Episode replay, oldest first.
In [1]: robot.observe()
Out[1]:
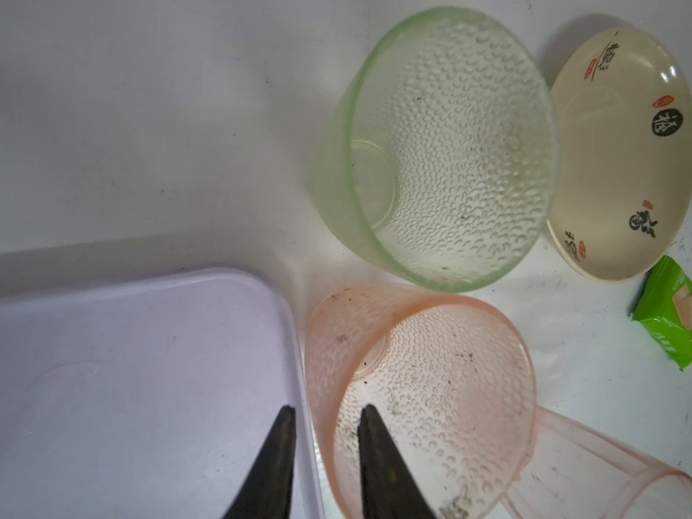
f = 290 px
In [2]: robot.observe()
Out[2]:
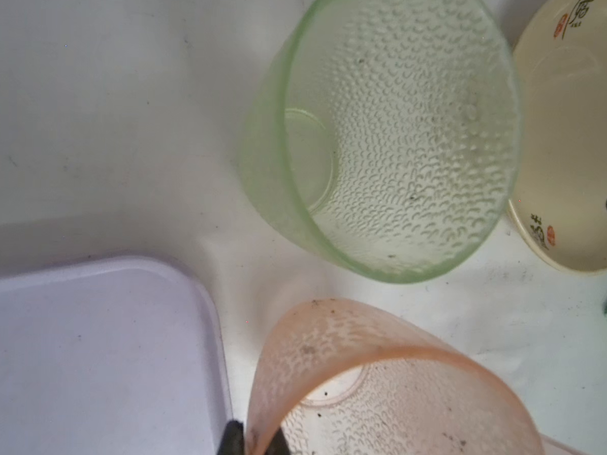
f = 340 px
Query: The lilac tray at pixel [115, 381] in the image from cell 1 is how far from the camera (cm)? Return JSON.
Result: {"result_cm": 12.2}
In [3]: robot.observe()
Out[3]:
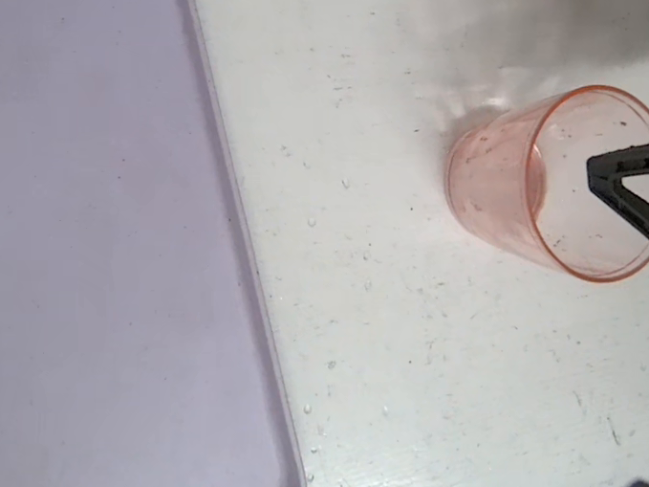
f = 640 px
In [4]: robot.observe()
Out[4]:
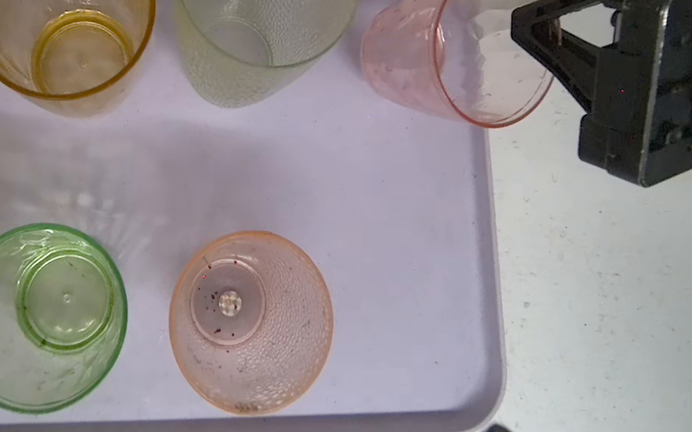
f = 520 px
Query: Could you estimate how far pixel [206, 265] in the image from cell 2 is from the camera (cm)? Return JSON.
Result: {"result_cm": 14.5}
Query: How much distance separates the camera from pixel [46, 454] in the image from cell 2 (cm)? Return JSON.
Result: {"result_cm": 11.8}
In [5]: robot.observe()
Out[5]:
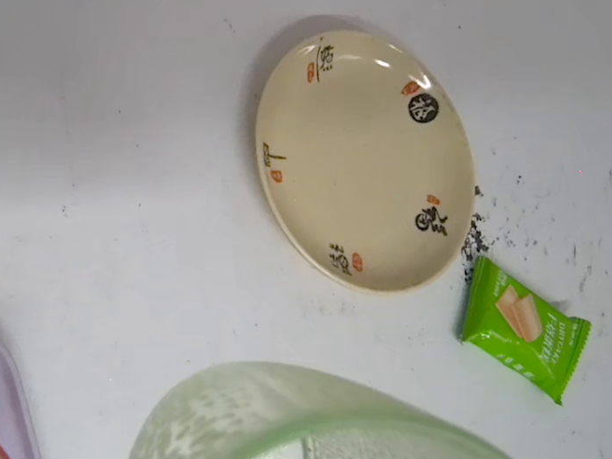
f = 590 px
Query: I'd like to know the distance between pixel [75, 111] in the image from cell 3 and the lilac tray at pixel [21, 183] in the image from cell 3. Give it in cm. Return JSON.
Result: {"result_cm": 3.5}
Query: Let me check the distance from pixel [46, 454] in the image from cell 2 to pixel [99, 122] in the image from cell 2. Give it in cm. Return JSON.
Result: {"result_cm": 12.4}
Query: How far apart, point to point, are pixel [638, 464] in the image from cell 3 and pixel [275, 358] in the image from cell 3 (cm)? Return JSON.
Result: {"result_cm": 21.8}
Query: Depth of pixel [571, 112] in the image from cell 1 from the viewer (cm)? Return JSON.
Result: {"result_cm": 20.0}
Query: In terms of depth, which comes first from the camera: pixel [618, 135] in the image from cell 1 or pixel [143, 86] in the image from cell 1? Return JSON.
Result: {"result": "pixel [143, 86] in the image from cell 1"}
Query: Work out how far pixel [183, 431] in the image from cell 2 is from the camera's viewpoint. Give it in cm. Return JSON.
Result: {"result_cm": 14.1}
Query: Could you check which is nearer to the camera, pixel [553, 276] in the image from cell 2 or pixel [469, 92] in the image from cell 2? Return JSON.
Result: {"result": "pixel [469, 92] in the image from cell 2"}
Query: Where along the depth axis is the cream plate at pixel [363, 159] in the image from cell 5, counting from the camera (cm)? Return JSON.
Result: {"result_cm": 39.2}
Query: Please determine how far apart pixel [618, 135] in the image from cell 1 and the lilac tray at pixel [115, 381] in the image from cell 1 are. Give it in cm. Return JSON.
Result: {"result_cm": 33.6}
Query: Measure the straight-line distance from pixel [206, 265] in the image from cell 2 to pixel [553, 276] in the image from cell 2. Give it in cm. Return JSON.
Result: {"result_cm": 22.0}
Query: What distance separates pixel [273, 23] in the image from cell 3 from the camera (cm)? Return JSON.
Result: {"result_cm": 29.1}
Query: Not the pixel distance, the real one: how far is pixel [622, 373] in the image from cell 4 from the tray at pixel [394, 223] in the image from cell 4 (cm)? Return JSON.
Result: {"result_cm": 17.0}
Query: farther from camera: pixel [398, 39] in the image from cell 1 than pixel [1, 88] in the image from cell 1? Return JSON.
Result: {"result": false}
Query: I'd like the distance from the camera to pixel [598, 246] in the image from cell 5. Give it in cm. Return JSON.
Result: {"result_cm": 49.6}
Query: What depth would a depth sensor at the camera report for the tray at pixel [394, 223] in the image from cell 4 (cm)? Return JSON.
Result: {"result_cm": 34.8}
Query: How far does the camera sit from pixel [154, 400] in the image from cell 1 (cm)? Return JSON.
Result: {"result_cm": 12.8}
